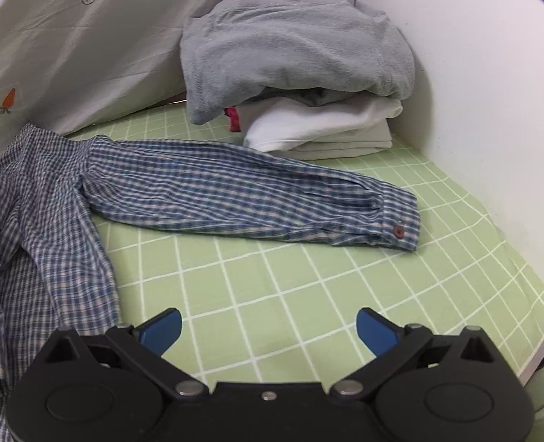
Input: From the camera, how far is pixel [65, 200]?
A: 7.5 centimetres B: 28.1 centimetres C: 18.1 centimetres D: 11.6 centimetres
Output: B
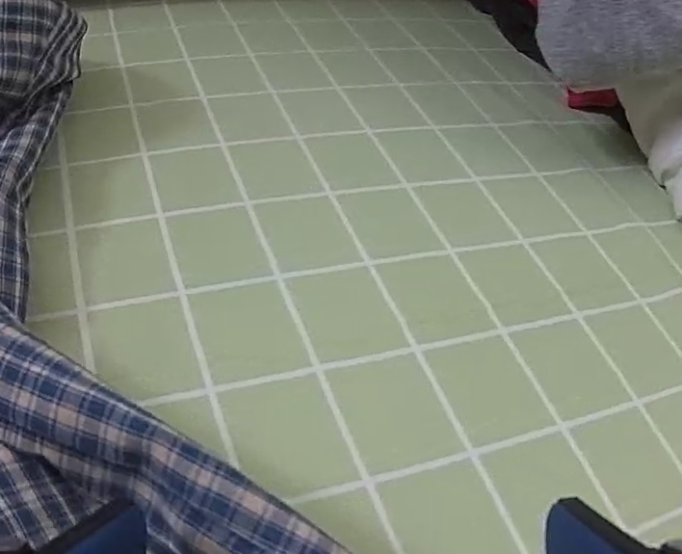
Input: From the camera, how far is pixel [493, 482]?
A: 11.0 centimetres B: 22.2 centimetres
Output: B
